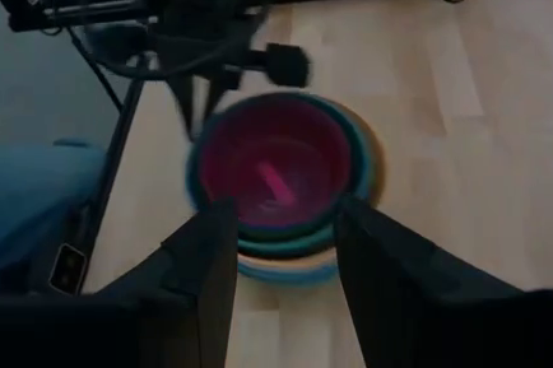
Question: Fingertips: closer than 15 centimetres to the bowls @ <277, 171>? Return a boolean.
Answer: False

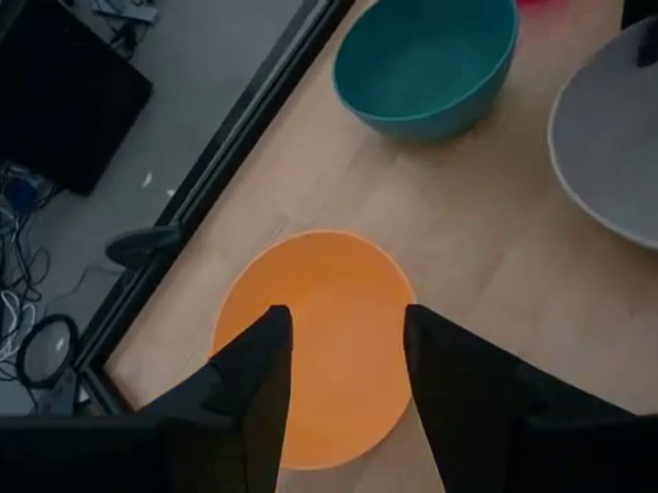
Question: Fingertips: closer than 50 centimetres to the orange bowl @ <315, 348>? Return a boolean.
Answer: True

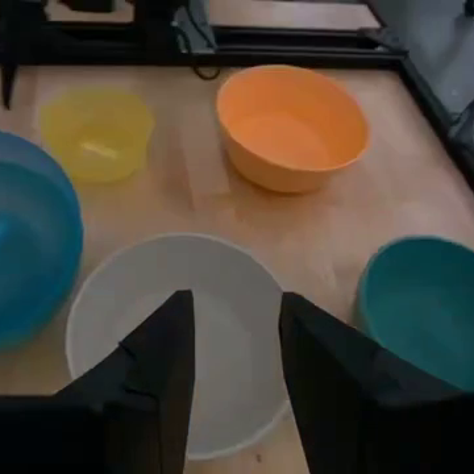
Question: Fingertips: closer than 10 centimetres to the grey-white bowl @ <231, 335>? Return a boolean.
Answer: False

